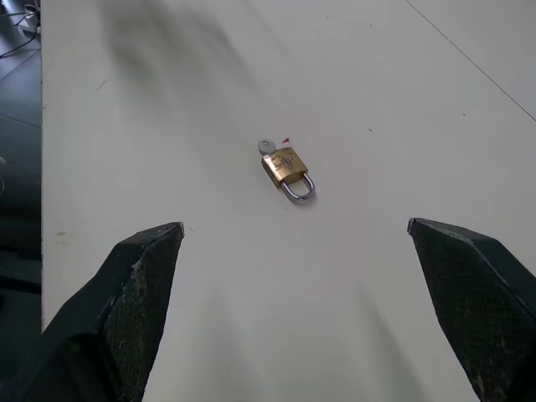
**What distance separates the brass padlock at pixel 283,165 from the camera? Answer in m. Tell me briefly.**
The brass padlock at pixel 283,165 appears at a camera distance of 0.218 meters.

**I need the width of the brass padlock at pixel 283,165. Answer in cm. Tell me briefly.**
The width across the brass padlock at pixel 283,165 works out to 2.4 centimeters.

